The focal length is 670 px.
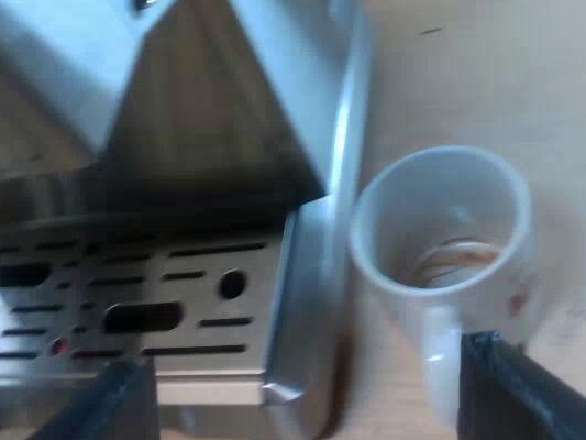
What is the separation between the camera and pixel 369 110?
0.506 m

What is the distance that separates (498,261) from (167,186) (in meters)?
0.210

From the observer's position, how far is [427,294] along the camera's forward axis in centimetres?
29.9

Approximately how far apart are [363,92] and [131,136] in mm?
178

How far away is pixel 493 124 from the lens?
18.04 inches

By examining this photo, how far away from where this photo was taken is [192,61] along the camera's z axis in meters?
0.327

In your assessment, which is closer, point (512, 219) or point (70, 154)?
point (70, 154)

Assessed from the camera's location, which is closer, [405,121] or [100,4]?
[100,4]

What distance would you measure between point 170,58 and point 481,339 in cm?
25.2

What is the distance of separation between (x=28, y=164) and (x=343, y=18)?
12.29 inches

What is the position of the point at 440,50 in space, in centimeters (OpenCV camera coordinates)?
(11.1, -12.8, 51.4)

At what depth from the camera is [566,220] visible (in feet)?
1.309

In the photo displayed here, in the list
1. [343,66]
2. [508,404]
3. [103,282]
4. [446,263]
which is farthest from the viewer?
[343,66]

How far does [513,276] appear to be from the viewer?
30.9 centimetres

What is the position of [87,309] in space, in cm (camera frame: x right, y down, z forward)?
(-12.8, 5.6, 41.8)

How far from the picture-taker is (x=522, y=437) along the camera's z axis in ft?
0.301

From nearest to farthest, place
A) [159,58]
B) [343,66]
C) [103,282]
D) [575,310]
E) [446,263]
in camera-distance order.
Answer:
[159,58], [575,310], [446,263], [103,282], [343,66]

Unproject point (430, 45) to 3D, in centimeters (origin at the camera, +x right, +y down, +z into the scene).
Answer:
(10.5, -13.3, 52.1)

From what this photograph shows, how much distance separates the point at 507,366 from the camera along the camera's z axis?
0.100m

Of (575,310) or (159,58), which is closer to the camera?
(159,58)

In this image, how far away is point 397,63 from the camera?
20.62 inches

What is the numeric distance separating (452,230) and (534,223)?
0.188ft

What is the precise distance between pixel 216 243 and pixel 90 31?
0.683 feet
